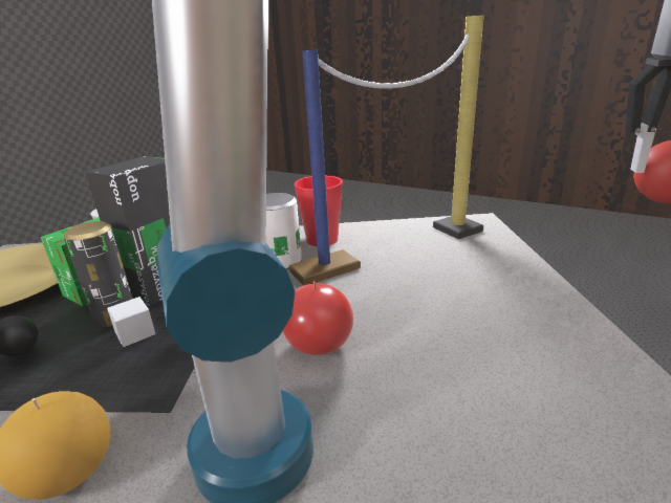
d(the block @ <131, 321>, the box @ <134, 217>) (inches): 5
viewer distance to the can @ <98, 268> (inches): 21
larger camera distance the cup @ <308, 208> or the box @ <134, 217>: cup
